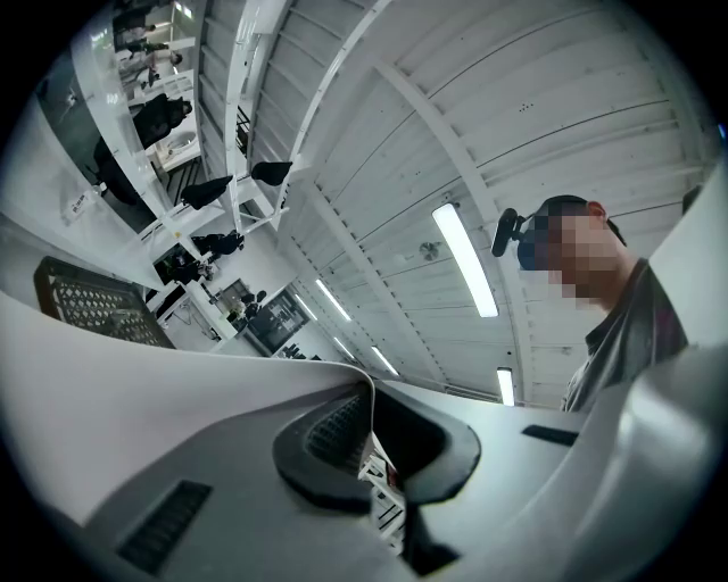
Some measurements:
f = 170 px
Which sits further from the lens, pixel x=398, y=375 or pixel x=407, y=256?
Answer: pixel x=398, y=375
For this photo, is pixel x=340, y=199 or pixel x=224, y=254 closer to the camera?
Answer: pixel x=224, y=254
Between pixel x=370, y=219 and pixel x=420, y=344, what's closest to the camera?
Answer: pixel x=370, y=219
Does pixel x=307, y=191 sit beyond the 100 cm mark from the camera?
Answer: yes
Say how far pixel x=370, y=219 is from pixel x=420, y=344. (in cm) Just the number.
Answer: 230
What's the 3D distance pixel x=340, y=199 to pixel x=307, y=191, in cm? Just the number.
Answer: 54
